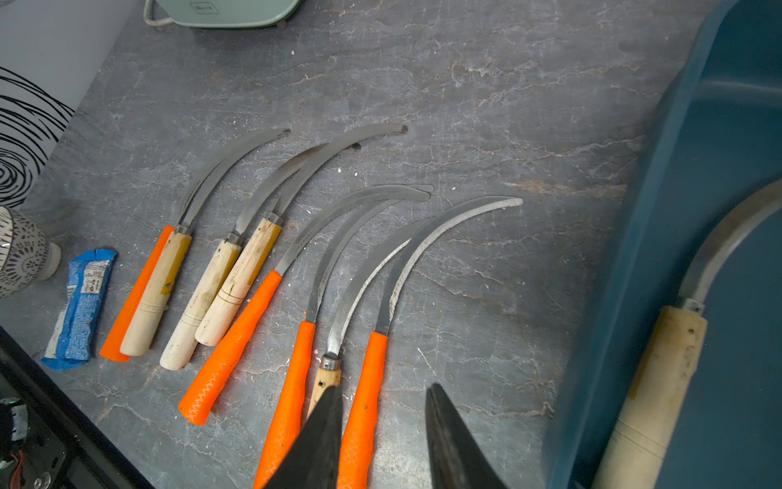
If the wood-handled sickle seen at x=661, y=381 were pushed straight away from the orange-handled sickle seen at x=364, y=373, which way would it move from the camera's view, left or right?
right

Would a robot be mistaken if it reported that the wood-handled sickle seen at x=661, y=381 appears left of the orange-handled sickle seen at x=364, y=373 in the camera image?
yes

